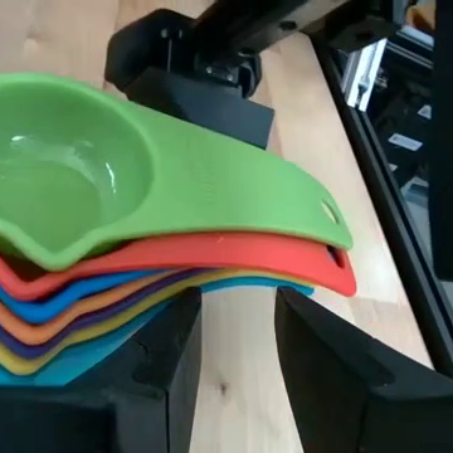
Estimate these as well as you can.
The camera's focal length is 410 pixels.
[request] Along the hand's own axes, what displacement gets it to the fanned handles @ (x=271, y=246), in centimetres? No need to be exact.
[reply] Right 1 cm, then up 2 cm, then back 0 cm
